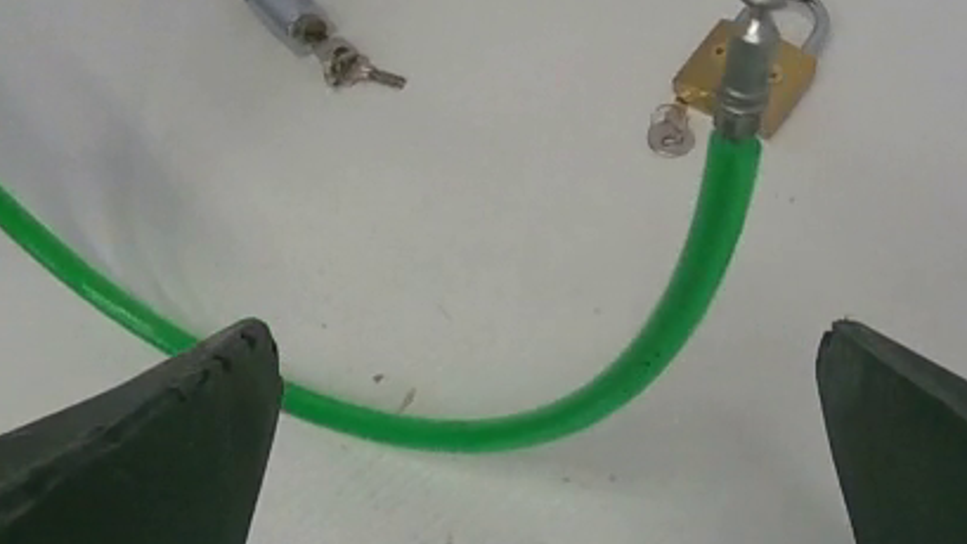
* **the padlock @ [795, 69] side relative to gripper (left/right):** Right.
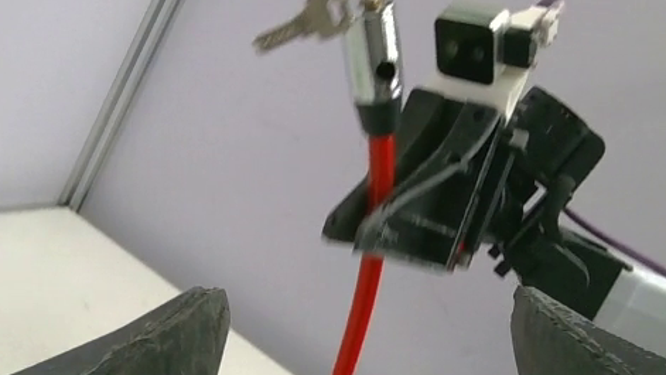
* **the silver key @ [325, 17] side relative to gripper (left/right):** Left.
